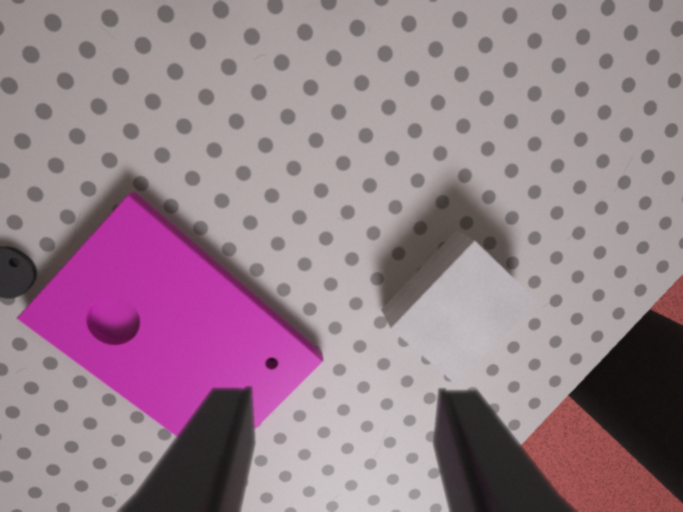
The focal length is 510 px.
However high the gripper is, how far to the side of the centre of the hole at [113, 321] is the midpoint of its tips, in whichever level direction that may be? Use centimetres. 8.4
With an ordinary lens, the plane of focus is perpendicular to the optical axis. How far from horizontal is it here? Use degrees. 15
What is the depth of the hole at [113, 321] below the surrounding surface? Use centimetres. 0.6
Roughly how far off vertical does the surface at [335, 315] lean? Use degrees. 90
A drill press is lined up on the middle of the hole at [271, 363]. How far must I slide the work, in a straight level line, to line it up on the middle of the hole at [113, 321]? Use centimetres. 6.6
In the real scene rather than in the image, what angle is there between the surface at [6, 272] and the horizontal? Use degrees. 0
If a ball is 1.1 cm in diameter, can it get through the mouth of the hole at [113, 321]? Yes.
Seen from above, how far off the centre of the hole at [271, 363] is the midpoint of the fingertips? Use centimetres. 4.1
